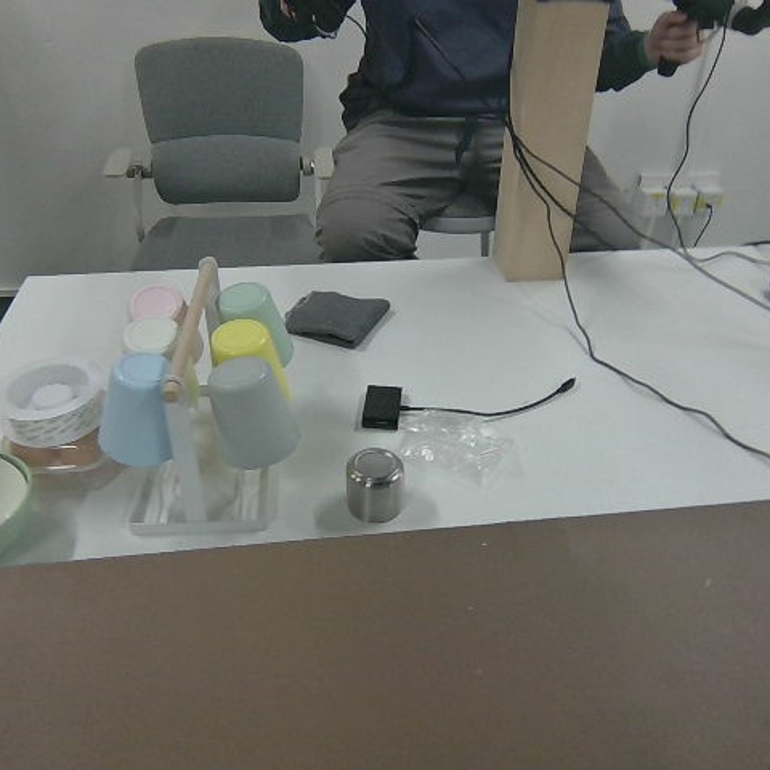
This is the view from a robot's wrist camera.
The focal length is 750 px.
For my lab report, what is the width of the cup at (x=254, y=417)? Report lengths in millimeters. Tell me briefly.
From the image, the width of the cup at (x=254, y=417) is estimated at 61 mm.
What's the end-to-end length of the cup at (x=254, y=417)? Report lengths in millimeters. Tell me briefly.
A ruler laid along the cup at (x=254, y=417) would read about 100 mm.
